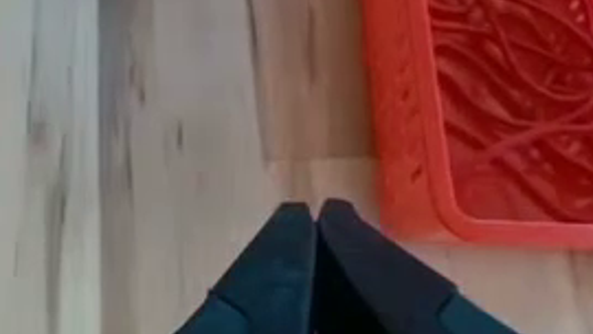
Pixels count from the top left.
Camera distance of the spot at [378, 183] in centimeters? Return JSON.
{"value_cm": 20.3}
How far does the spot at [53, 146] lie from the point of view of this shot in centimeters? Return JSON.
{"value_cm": 18.3}
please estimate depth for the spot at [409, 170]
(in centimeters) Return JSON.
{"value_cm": 16.9}
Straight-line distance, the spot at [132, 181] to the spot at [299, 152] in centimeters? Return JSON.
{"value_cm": 4.7}
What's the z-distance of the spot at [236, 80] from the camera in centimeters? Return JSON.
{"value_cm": 20.4}
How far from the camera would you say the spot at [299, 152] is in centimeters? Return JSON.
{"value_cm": 20.2}
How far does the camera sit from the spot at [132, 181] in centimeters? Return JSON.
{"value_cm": 18.6}
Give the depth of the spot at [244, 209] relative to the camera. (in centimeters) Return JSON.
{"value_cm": 19.2}
